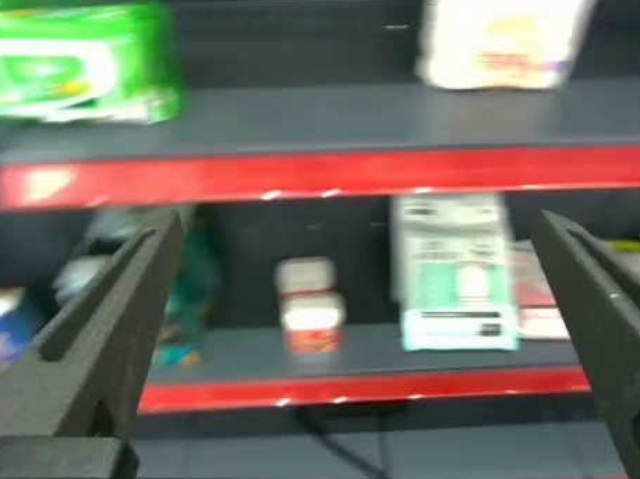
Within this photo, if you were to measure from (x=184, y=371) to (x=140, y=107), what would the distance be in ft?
1.468

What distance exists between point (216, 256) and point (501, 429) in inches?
29.71

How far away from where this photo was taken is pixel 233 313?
823mm

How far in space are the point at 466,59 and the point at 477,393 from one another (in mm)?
520

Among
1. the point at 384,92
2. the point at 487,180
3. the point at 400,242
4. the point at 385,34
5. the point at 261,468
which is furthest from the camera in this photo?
the point at 261,468

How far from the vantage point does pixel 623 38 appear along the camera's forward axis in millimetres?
639

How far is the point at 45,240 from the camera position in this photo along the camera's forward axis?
884 millimetres

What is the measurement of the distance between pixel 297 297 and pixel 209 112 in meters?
0.342

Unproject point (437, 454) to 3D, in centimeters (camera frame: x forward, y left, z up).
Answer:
(101.0, -26.1, -48.1)

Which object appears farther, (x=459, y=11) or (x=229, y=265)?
(x=229, y=265)

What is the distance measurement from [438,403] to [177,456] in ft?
2.003

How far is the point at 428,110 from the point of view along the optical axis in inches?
19.30

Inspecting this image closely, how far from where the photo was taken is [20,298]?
0.723 meters

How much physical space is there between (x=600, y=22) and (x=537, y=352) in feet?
1.661

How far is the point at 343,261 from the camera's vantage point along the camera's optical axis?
90.6cm

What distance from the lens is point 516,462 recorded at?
0.997 m

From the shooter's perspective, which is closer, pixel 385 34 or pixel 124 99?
pixel 124 99

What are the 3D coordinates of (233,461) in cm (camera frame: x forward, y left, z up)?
(101.1, 19.2, -49.4)

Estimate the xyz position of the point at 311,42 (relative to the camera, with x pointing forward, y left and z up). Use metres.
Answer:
(0.663, 0.012, 0.284)

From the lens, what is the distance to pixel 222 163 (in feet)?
1.461

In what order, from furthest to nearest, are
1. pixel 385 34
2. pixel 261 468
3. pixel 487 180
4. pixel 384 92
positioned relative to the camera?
1. pixel 261 468
2. pixel 385 34
3. pixel 384 92
4. pixel 487 180

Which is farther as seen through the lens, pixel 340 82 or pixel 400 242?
pixel 400 242

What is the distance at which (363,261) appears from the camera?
900mm
